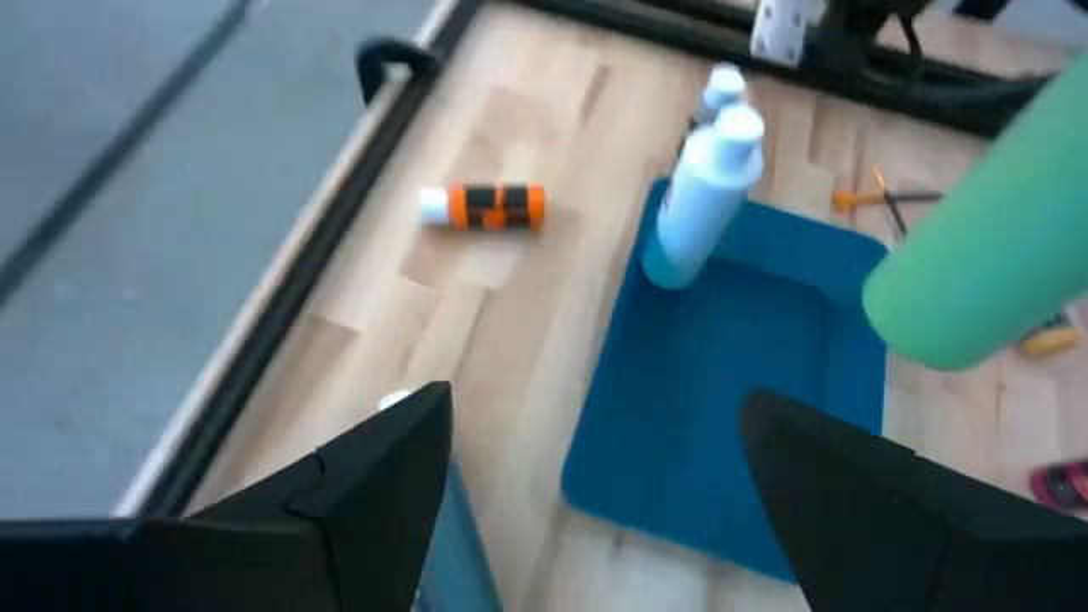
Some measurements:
If the orange bottle near x=485, y=204 and the green bottle near x=995, y=240 traded places, would the green bottle near x=995, y=240 end up to the left or right of the orange bottle near x=485, y=204?
Left.
To have a horizontal scan of the image reach the orange bottle near x=485, y=204 only after the green bottle near x=995, y=240, should it begin at the right or left edge?
Right.
